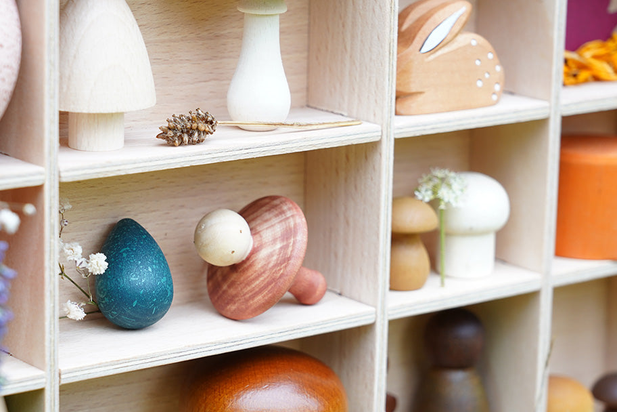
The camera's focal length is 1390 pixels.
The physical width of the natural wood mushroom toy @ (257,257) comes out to 5.2cm.
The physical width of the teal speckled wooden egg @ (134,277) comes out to 2.9cm.
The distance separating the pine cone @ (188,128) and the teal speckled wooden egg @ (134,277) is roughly 6.4cm.
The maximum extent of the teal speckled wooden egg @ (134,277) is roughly 4.4cm.
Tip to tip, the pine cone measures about 2.4cm.
